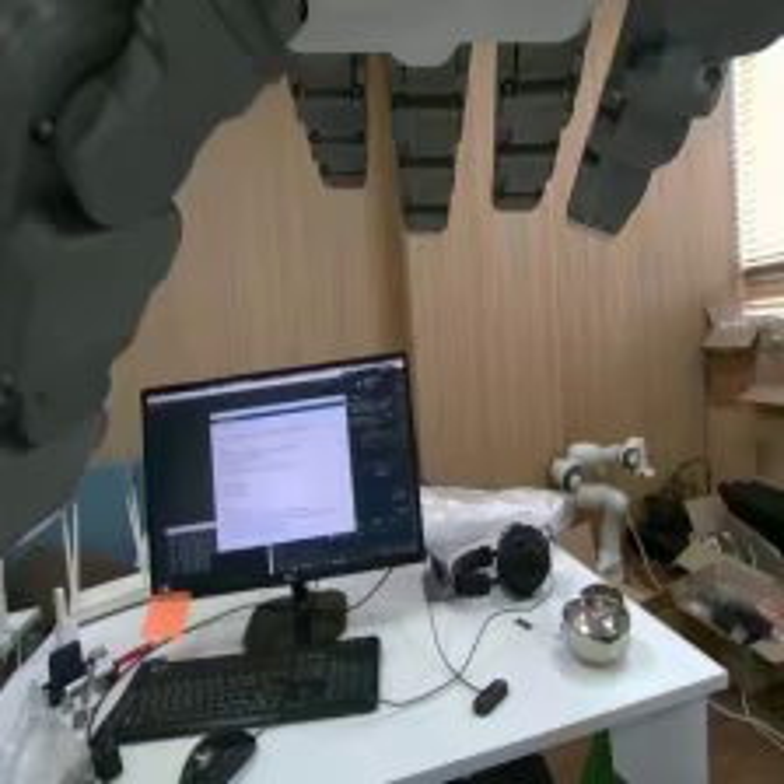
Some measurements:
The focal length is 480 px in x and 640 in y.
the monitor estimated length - 538 millimeters.
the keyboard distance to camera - 794 millimeters.
